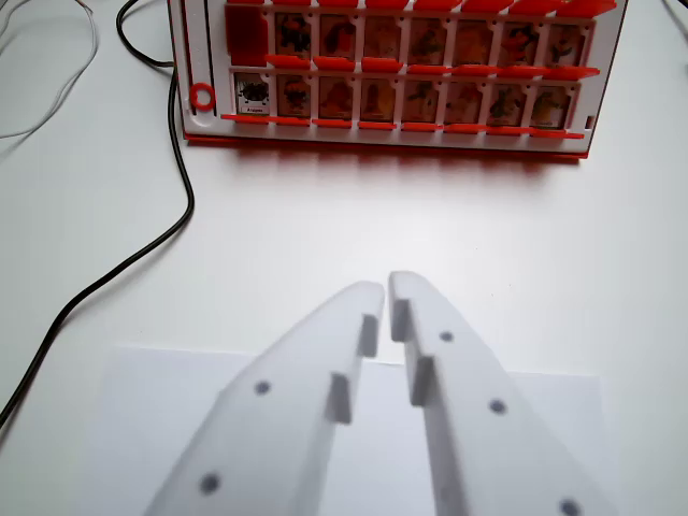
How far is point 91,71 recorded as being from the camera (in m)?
0.331

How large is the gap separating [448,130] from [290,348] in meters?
0.242

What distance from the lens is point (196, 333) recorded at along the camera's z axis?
0.764ft

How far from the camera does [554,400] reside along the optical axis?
0.214 meters

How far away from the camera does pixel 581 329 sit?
0.760 feet

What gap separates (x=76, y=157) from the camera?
0.956 ft

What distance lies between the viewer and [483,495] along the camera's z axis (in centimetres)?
4.8

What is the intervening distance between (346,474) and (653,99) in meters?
0.369

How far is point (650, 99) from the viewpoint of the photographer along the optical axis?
30.7 cm

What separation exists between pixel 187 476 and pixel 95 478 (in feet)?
0.691

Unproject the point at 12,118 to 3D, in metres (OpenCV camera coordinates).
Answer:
(-0.283, -0.109, 0.309)

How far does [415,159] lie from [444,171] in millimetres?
24

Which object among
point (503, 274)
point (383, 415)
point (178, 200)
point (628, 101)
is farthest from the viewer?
point (628, 101)

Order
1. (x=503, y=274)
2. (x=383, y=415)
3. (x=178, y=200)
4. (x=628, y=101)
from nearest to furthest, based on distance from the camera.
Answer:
(x=383, y=415), (x=503, y=274), (x=178, y=200), (x=628, y=101)

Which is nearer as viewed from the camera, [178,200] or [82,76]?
[178,200]

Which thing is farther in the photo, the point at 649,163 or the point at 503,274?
the point at 649,163

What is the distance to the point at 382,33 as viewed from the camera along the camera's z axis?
0.847ft

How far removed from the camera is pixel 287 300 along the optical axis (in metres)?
0.242

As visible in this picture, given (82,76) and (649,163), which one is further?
(82,76)

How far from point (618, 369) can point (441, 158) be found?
7.10 inches

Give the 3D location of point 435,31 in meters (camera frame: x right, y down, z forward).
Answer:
(0.060, -0.148, 0.257)

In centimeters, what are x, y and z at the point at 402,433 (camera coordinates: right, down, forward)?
(3.0, 10.3, 20.4)

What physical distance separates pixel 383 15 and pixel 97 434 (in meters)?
0.313
